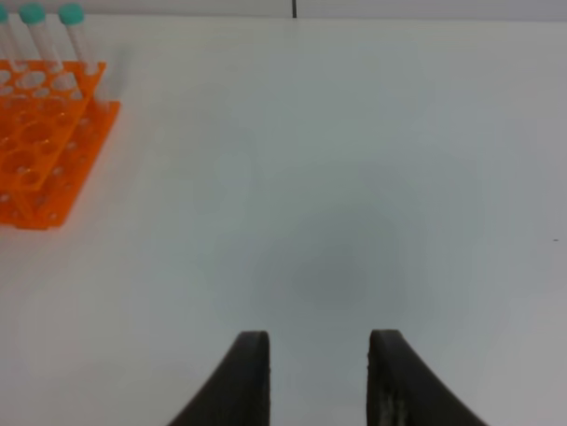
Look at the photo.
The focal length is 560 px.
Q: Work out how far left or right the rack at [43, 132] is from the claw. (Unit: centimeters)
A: left by 20.4 centimeters
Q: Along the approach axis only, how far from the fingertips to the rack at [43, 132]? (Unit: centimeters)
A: roughly 34.7 centimeters
